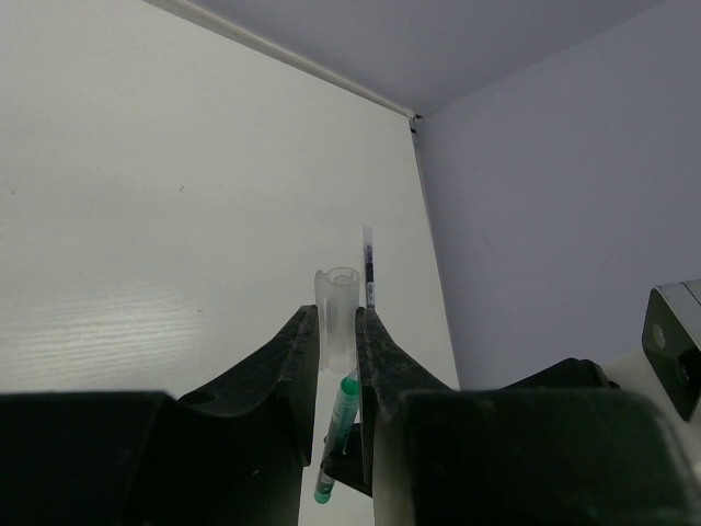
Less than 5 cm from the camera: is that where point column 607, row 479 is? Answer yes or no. yes
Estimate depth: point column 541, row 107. Somewhere near 69 cm.
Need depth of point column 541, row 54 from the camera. Its depth is about 67 cm.
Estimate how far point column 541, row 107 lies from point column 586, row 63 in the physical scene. Around 8 cm.
